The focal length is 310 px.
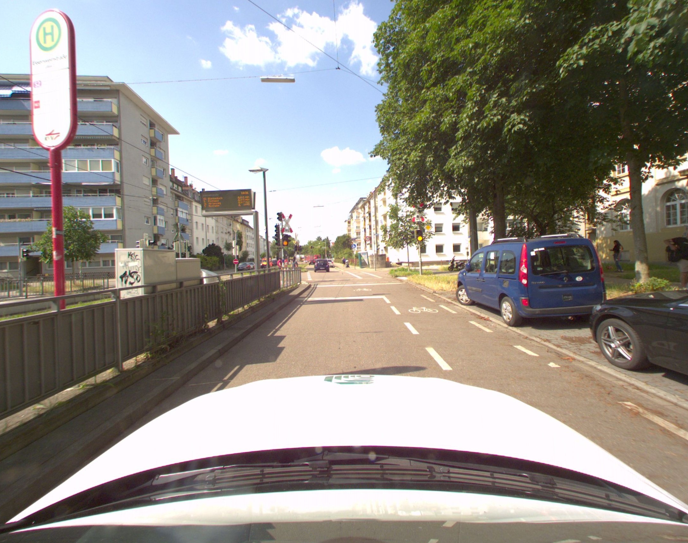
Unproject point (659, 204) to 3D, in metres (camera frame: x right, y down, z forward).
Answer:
(20.12, -4.21, 19.48)

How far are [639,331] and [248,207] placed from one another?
941cm

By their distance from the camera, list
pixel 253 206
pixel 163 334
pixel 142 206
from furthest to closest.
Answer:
pixel 142 206
pixel 253 206
pixel 163 334

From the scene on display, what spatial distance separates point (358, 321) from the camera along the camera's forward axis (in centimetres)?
726

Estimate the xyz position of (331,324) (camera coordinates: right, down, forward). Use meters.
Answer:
(-0.29, 1.18, 7.14)

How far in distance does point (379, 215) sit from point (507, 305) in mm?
54234

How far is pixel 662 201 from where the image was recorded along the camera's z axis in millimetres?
19373

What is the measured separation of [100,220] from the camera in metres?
35.5

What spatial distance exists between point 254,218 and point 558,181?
47.5ft

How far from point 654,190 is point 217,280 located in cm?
2666

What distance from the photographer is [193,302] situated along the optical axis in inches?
208

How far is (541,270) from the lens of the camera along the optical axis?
21.8 ft

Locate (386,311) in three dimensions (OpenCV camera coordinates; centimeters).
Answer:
(117, 108, 857)

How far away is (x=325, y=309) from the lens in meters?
8.98

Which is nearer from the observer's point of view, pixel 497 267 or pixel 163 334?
pixel 163 334

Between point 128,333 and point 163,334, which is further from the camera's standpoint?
point 163,334

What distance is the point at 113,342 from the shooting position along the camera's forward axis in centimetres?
355

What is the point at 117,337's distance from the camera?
3.60 m

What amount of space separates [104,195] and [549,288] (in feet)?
149

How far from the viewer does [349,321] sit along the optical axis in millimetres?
7270

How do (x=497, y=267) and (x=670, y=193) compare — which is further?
(x=670, y=193)

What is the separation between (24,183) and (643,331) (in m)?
51.4

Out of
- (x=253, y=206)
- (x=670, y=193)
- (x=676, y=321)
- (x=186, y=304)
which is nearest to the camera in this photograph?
(x=676, y=321)
